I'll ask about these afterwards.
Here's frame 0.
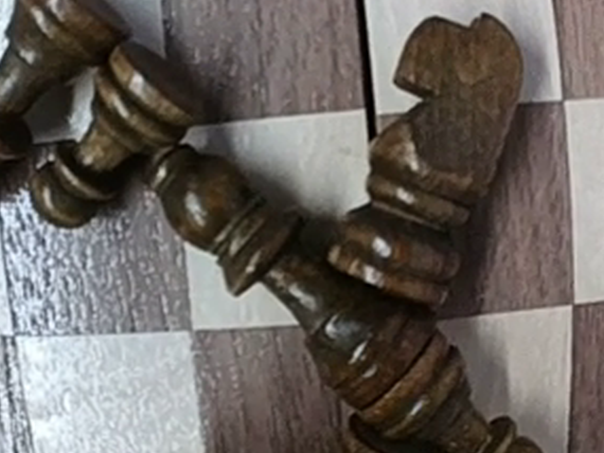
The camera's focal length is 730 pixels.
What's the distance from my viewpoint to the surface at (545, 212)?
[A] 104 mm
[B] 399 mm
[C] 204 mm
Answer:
A
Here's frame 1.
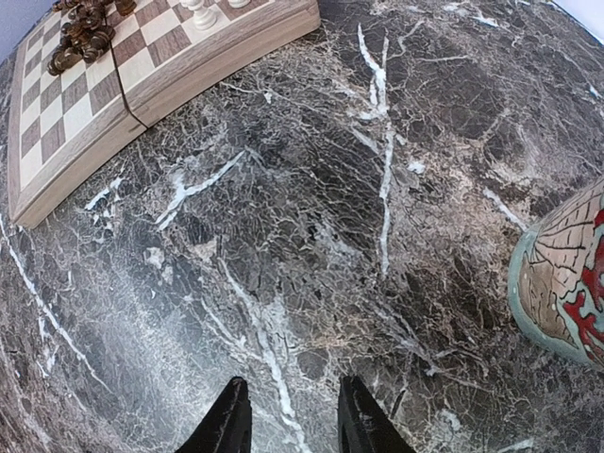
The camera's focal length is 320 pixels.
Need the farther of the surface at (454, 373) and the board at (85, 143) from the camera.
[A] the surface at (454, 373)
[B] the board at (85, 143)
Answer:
B
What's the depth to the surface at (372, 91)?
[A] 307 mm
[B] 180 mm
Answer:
B
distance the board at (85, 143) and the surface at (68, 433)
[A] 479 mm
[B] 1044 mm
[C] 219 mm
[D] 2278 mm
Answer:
C
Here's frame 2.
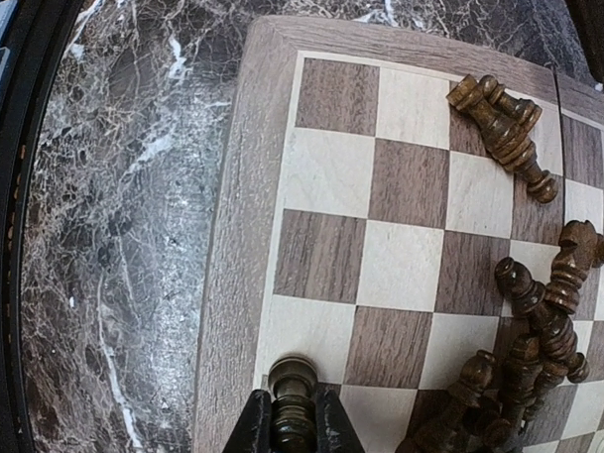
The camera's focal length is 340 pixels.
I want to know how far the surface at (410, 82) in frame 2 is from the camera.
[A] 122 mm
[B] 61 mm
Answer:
A
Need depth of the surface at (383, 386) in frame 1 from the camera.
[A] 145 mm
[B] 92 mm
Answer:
A
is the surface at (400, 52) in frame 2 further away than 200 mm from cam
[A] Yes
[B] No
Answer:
B
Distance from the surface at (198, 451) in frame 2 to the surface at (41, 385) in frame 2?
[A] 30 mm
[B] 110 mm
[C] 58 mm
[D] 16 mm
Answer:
B
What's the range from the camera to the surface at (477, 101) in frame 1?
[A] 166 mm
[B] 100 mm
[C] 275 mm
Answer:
A
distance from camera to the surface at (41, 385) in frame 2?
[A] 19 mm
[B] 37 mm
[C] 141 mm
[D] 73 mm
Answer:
C
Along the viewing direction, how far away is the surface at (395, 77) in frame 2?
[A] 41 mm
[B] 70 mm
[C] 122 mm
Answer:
C
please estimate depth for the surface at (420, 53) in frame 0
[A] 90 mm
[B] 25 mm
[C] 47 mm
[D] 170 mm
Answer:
A
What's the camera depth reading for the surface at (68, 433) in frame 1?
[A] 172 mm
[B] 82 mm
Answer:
A
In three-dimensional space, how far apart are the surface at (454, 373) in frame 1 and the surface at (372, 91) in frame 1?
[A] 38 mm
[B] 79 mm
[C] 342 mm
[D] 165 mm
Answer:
D
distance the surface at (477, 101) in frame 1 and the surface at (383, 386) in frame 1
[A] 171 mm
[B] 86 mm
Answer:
A
